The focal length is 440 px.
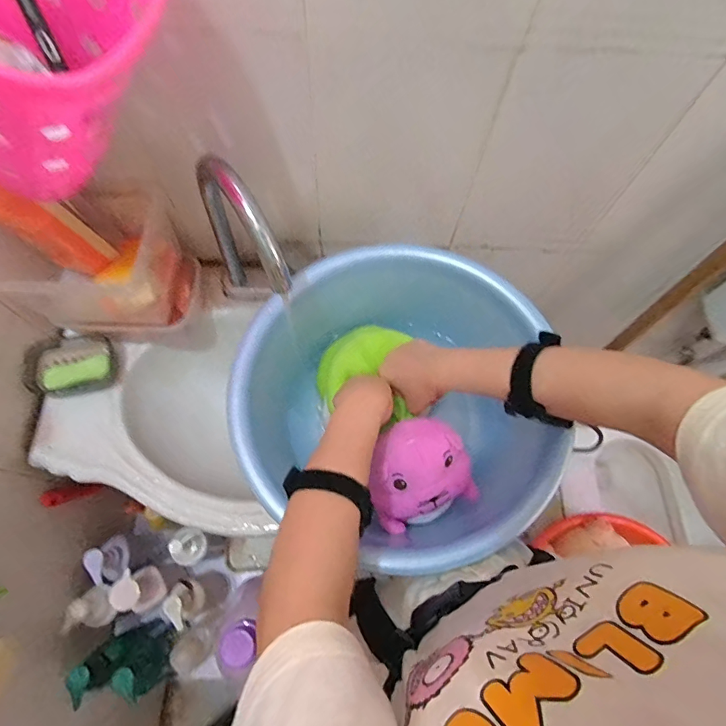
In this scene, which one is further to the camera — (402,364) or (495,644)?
(402,364)

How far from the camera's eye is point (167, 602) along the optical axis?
700 mm

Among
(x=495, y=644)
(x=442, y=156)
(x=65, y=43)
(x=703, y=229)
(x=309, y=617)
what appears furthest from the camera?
(x=703, y=229)

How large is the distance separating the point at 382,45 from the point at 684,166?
1.568ft

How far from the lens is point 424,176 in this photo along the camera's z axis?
1.905 feet

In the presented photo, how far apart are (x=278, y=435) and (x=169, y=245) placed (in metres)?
0.30

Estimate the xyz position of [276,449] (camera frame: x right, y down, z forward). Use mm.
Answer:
(-107, 108, 553)

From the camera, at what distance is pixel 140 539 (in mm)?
871

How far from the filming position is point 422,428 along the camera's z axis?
49.6cm

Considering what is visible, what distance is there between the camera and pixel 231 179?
441 millimetres

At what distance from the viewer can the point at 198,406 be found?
73.7 cm

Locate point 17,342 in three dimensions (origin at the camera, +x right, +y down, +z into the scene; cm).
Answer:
(-46.6, -2.8, 59.8)

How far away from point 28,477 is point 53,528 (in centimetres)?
13.5

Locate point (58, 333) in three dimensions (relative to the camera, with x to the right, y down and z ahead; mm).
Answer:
(-453, -44, 660)

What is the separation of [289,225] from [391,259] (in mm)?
170

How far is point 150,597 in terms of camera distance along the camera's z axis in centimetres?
75.6

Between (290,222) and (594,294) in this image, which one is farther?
(594,294)

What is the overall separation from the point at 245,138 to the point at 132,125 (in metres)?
0.12

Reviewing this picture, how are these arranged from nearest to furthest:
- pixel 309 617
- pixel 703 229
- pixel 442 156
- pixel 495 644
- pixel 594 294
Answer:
pixel 495 644
pixel 309 617
pixel 442 156
pixel 703 229
pixel 594 294

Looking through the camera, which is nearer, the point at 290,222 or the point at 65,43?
the point at 65,43

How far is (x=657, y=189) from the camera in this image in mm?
685

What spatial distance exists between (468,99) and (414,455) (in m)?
0.38

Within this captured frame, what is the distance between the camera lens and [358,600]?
0.53 m
